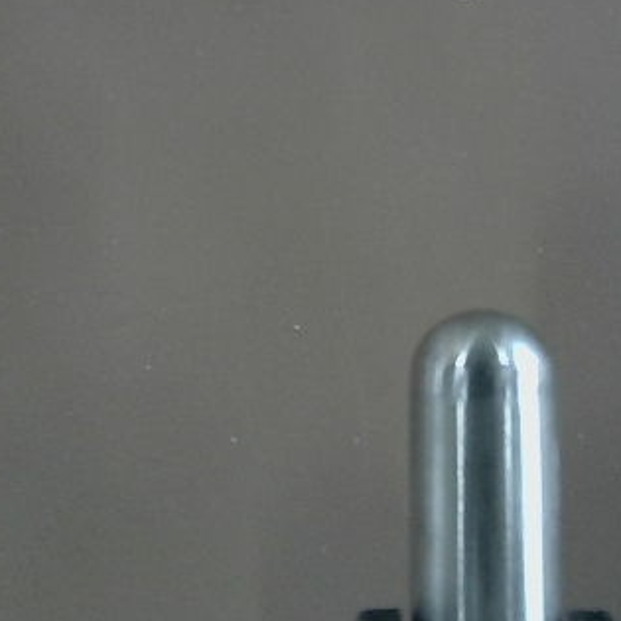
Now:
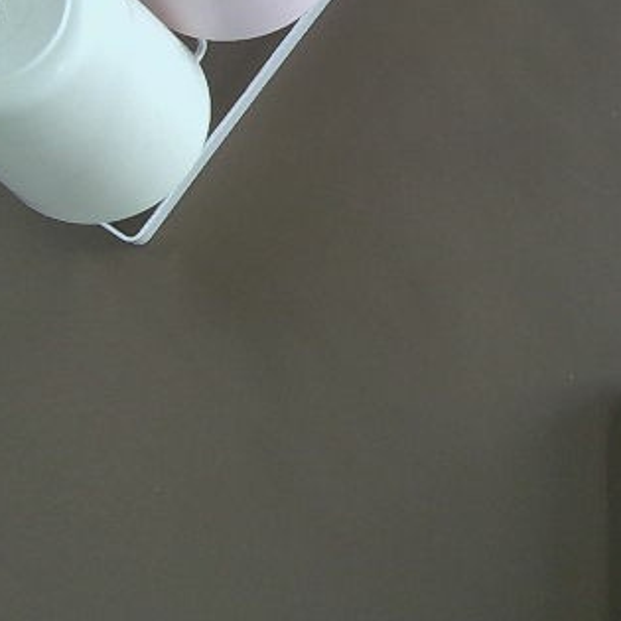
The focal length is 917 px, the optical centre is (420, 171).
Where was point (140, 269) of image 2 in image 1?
out of view
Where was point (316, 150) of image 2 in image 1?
out of view
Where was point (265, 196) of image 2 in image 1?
out of view
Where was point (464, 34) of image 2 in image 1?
out of view
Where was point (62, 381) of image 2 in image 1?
out of view
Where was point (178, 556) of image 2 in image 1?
out of view
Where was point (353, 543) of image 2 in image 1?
out of view
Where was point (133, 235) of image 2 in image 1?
out of view
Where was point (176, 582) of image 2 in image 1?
out of view
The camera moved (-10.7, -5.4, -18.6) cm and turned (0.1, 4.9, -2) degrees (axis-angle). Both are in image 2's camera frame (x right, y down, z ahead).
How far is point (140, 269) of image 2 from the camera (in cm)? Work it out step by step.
Match in image 1: out of view, so can't triangulate
Depth ≈ 38.2 cm
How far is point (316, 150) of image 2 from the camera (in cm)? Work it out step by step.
Match in image 1: out of view, so can't triangulate
Depth ≈ 39.5 cm
